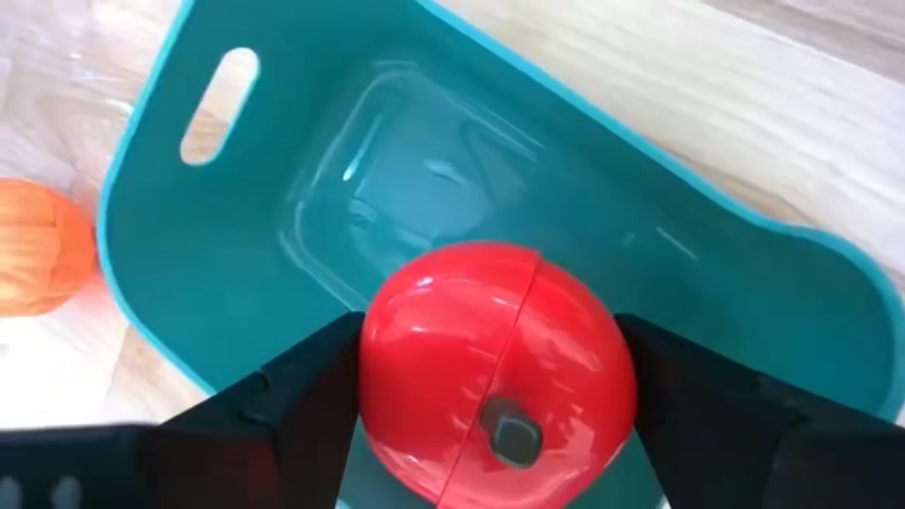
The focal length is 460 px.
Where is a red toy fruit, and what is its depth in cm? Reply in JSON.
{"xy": [498, 373], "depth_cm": 7.7}
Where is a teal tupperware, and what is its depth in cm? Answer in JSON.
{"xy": [410, 146], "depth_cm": 14.2}
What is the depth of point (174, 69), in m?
0.108
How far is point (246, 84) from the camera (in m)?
0.155
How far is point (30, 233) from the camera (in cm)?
15.3
